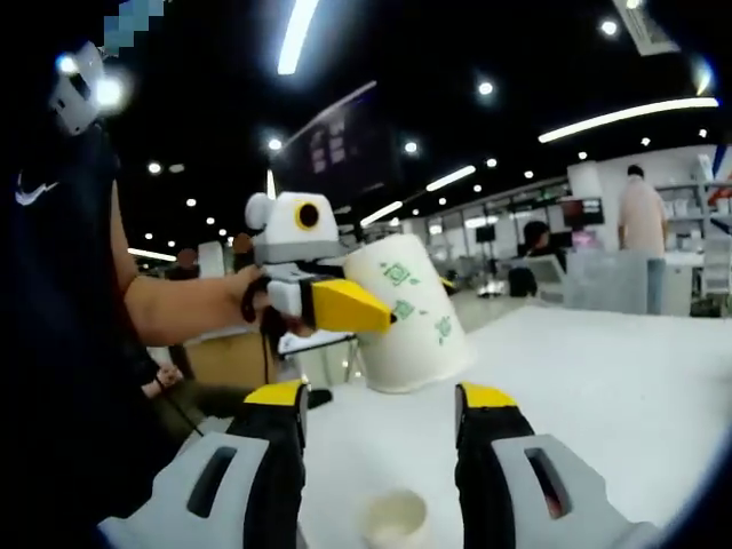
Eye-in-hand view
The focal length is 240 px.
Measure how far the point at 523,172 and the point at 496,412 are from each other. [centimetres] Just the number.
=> 582.4
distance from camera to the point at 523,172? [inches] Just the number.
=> 169.5
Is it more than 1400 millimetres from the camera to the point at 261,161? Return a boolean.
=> True
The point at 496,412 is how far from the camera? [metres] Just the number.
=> 0.073
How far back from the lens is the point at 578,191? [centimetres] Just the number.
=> 337.1
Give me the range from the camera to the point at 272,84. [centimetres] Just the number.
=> 160.7
